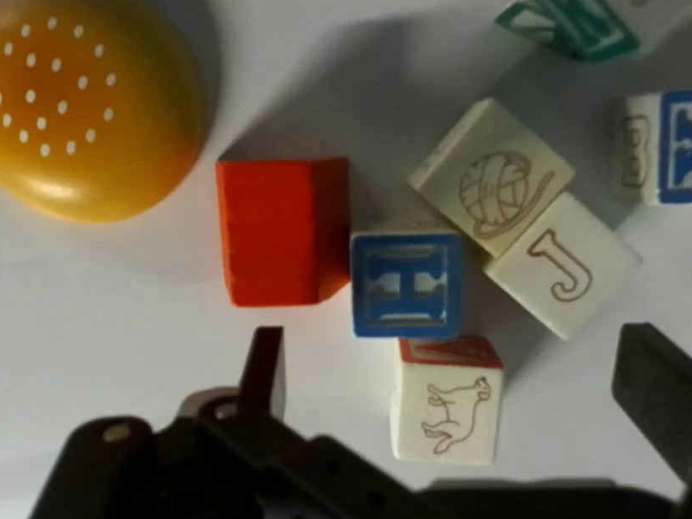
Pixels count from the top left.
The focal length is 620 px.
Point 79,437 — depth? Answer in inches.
4.2 in
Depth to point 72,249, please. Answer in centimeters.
19.8 cm
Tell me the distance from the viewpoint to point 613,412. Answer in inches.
8.2 in
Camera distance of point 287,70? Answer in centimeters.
18.7 cm
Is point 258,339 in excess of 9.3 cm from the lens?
Yes
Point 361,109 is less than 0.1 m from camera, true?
No
